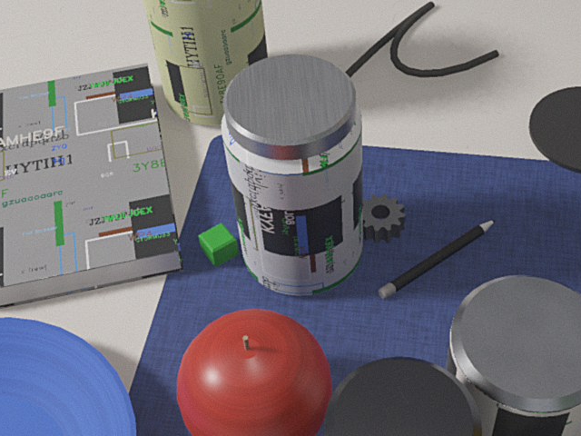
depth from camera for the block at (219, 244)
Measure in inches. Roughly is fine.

about 23 in

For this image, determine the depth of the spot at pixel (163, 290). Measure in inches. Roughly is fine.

about 23 in

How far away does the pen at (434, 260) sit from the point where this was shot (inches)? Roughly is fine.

about 22 in

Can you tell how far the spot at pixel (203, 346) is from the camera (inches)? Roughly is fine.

about 18 in

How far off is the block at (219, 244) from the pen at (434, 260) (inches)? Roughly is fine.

about 5 in

